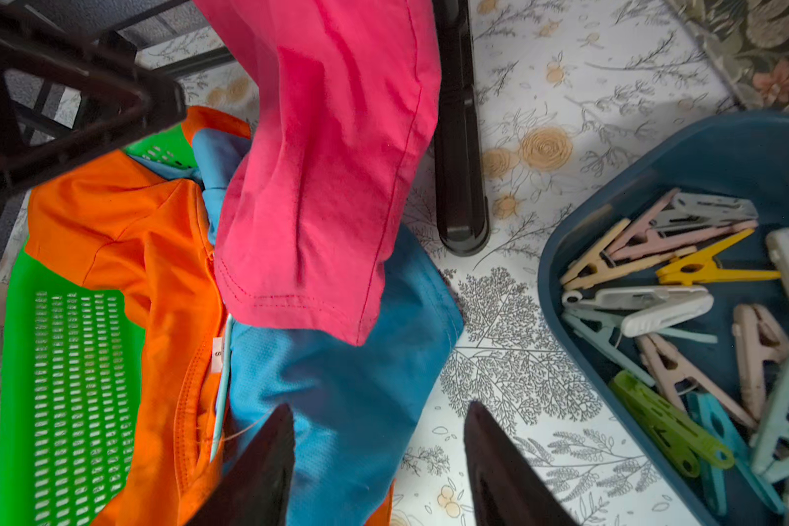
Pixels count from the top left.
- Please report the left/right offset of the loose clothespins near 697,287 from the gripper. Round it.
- 20 centimeters to the right
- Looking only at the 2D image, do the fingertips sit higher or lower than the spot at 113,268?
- Lower
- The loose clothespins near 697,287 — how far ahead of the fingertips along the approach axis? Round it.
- About 11 centimeters
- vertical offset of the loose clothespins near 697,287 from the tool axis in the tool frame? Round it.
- 3 centimeters down
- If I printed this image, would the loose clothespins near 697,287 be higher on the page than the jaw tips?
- Yes
